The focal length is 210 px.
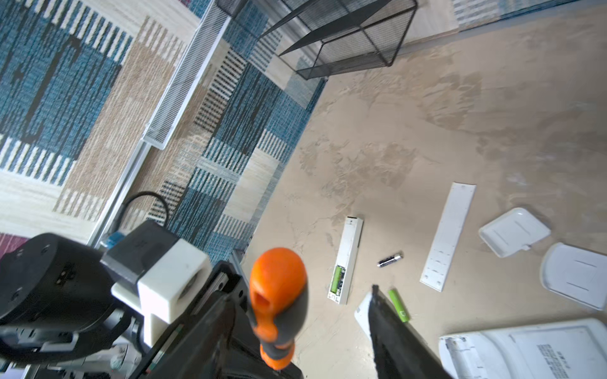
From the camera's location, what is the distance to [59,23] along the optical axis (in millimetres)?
468

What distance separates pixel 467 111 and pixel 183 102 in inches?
25.76

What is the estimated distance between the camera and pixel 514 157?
288 mm

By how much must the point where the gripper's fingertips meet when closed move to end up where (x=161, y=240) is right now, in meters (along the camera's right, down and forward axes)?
(-0.076, -0.022, 0.025)

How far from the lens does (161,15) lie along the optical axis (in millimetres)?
549

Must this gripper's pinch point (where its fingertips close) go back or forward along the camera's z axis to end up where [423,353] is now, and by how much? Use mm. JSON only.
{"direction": "back", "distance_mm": 31}

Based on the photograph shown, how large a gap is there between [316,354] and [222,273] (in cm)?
31.7

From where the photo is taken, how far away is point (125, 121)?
0.568 meters

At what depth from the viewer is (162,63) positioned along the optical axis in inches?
22.66

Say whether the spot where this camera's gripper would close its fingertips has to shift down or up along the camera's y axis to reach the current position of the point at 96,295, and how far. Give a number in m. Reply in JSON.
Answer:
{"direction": "down", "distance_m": 0.027}

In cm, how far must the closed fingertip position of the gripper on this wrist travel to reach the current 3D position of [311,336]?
40.3

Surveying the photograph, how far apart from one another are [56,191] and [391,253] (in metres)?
0.793

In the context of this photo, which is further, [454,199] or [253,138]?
[253,138]

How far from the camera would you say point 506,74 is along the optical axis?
33.1 centimetres

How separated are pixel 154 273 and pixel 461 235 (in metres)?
0.357

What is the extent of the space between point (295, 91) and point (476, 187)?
63.6 centimetres

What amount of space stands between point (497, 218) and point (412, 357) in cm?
29.9

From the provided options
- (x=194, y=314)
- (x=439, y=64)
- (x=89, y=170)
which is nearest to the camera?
(x=194, y=314)

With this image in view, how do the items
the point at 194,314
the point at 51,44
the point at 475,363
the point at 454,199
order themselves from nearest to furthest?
the point at 194,314 → the point at 475,363 → the point at 454,199 → the point at 51,44

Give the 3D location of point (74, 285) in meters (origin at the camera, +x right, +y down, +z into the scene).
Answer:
(-0.160, 0.066, 0.151)

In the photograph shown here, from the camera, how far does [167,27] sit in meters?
0.562

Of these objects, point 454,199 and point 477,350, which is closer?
point 477,350

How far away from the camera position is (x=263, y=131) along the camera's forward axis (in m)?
0.761

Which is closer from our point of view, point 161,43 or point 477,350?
point 477,350

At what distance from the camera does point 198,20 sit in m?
0.589

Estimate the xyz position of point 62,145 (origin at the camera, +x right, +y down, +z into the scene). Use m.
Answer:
(-0.579, -0.095, 0.521)

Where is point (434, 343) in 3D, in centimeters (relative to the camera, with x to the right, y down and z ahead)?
(17.7, 19.3, 28.0)
